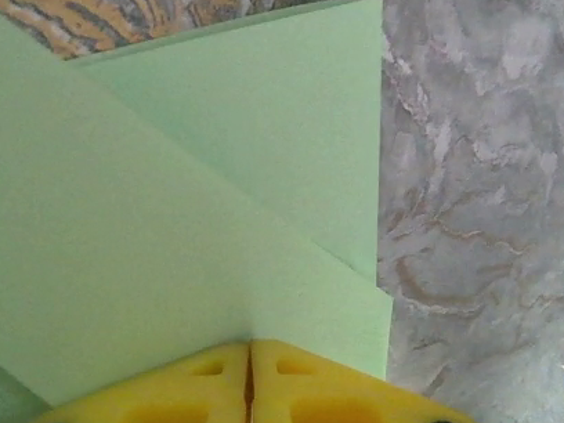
I'm aiming for the paper seen at (65, 234): left or right from here? Left.
